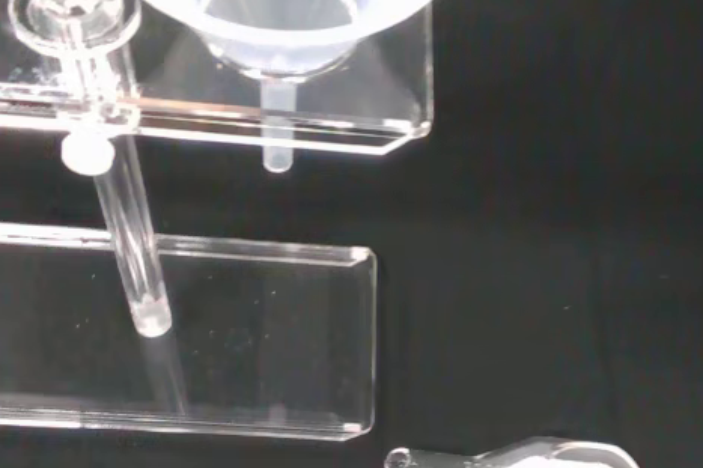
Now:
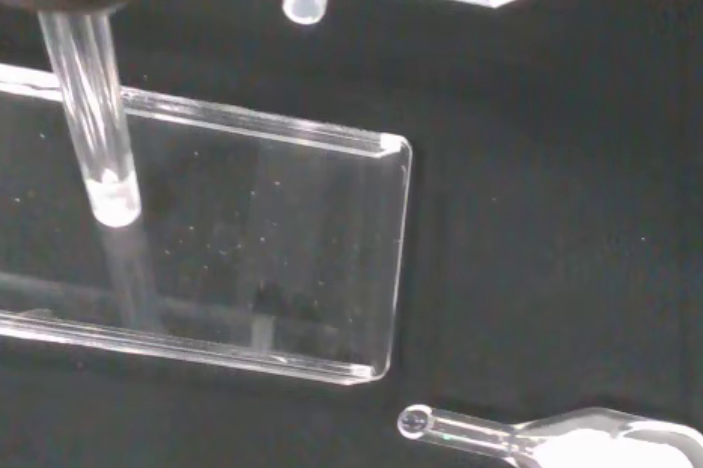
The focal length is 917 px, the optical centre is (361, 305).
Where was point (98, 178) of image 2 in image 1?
[139, 300]
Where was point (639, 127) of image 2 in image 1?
[553, 221]
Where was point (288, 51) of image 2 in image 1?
[274, 193]
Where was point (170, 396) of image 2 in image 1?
[206, 461]
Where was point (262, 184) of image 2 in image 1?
[263, 294]
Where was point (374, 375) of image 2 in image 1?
[362, 430]
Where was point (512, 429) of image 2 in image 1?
[473, 459]
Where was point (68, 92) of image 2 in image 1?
[118, 237]
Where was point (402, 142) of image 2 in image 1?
[368, 252]
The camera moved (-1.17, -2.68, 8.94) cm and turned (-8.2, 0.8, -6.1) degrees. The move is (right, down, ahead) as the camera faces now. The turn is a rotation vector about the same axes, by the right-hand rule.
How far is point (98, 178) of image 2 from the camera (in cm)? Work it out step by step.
Match in image 1: (139, 300)
Lens distortion: small
Corrected for the turn = (139, 300) rotated by (8.2, -0.8, 6.1) degrees = (131, 143)
Parallax in y = 143 − 178 = -35 px
Pixels from centre = 143 − 305 = -162 px
Depth = (focal length × move down − pixels from centre × move ahead) / parallax = (917 × (-2.68) − (-162) × 8.94) / (-35) = (-2457.56 − (-1448.28)) / (-35) = -1009.28 / (-35) = 28.8 cm
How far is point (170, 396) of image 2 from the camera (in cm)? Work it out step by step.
Match in image 1: (206, 461)
Lens distortion: small
Corrected for the turn = (206, 461) rotated by (8.2, -0.8, 6.1) degrees = (186, 311)
Parallax in y = 311 − 396 = -85 px
Pixels from centre = 311 − 305 = 6 px
Depth = (focal length × move down − pixels from centre × move ahead) / parallax = (917 × (-2.68) − 6 × 8.94) / (-85) = (-2457.56 − 53.64) / (-85) = -2511.2 / (-85) = 29.5 cm
